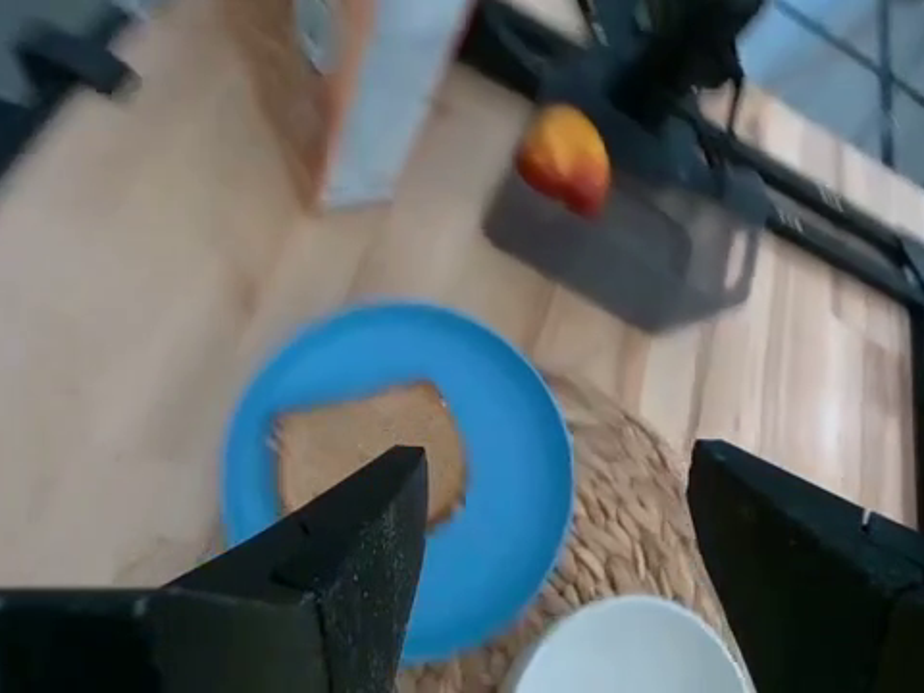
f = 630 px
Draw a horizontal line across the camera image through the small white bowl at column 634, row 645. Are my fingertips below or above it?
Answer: Above
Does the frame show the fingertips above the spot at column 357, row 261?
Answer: No
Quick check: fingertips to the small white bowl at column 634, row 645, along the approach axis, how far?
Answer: 16.9 centimetres
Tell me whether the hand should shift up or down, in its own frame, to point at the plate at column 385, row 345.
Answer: Down
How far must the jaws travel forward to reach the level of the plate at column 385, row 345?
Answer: 25.8 centimetres
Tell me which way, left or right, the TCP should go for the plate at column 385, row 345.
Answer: Left
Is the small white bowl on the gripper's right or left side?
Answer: Right
